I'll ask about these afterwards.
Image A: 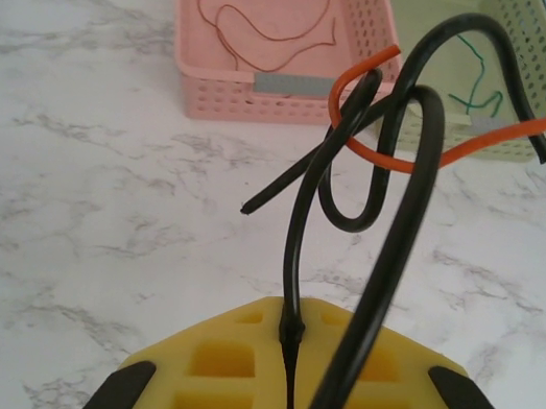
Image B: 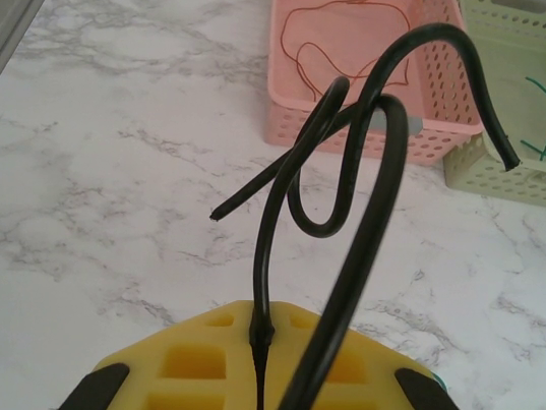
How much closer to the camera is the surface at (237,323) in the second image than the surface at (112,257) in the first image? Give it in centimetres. 26.3
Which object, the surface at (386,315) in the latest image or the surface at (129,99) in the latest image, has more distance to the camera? surface at (129,99) in the latest image
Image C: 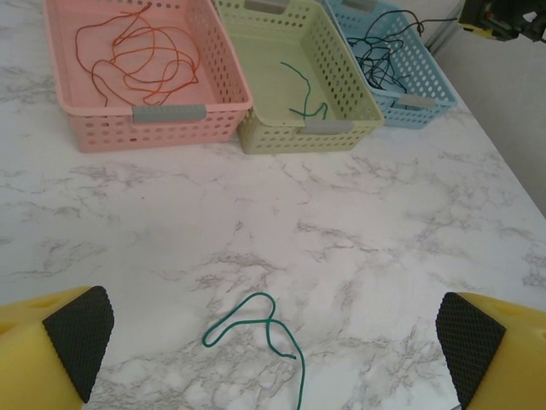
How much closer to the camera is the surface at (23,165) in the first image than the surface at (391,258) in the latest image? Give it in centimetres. 11.7
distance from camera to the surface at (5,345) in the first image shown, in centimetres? 30.3
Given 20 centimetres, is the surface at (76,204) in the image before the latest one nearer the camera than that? no
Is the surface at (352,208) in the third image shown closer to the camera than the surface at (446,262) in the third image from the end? no
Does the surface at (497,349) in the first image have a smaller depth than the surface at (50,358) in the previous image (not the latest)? no
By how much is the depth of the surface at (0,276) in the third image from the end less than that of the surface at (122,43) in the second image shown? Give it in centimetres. 13.8
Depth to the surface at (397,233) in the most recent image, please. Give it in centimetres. 50.4
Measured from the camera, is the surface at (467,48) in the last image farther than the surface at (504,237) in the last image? yes
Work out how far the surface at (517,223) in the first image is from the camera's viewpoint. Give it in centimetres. 43.6
